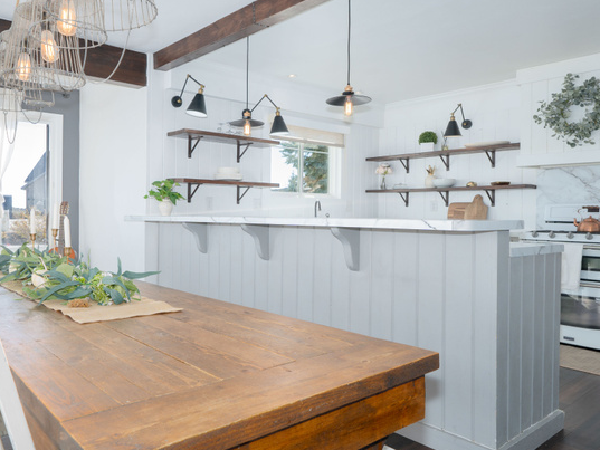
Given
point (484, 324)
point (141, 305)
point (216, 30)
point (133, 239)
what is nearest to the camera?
point (141, 305)

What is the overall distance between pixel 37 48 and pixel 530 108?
14.9ft

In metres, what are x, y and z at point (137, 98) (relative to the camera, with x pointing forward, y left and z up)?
(4.23, 1.51, 1.17)

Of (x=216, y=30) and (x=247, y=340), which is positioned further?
(x=216, y=30)

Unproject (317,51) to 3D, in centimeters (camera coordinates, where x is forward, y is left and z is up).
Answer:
(438, -12, 155)

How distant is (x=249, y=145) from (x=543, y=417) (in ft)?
11.2

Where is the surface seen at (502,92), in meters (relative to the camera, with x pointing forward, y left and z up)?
(5.63, -2.09, 1.44)

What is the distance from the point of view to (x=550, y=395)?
2.68m

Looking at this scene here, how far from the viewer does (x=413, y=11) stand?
3.55 metres

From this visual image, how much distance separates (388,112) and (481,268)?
15.6 feet

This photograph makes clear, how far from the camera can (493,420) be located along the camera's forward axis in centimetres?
221

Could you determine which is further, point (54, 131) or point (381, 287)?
point (54, 131)

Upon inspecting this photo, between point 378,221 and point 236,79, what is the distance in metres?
3.12

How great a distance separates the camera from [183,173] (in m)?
4.43

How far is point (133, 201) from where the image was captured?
4.26m

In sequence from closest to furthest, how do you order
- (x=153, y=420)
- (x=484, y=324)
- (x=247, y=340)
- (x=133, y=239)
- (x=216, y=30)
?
1. (x=153, y=420)
2. (x=247, y=340)
3. (x=484, y=324)
4. (x=216, y=30)
5. (x=133, y=239)

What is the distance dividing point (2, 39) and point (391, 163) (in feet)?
16.9

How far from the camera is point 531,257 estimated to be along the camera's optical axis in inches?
94.7

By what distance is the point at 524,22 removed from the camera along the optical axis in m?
3.88

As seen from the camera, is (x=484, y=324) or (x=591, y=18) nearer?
(x=484, y=324)

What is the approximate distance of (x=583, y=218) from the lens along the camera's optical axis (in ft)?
16.4

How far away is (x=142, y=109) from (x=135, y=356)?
3530 mm

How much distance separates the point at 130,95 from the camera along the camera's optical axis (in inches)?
170
